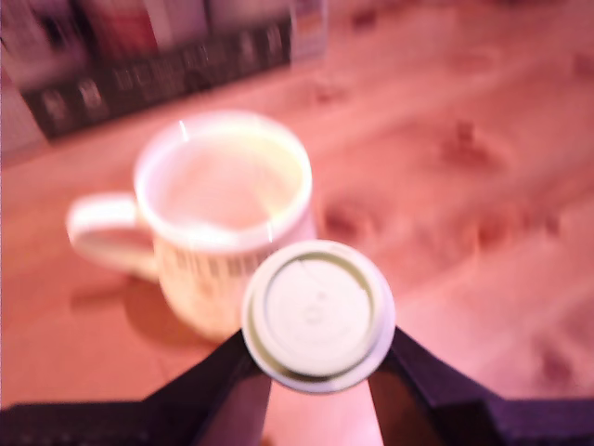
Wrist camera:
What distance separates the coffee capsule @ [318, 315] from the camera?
Roughly 9.8 centimeters.

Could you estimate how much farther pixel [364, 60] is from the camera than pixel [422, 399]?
My estimate is 34.7 centimeters.

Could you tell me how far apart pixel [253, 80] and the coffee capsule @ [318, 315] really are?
Looks like 34.4 centimeters.

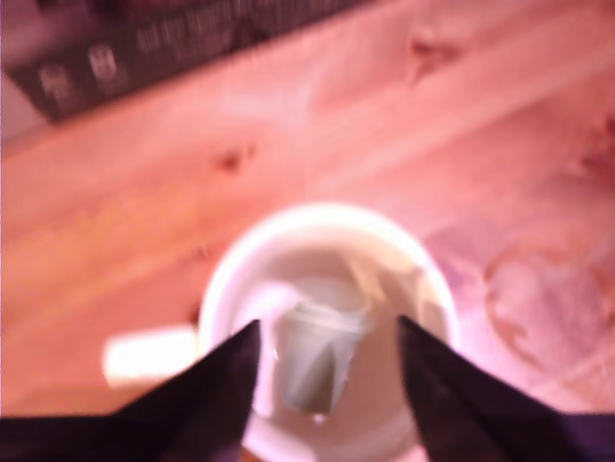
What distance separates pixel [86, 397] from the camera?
Roughly 21.3 centimeters.

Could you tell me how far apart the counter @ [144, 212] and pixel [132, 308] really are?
Looks like 5.4 centimeters.

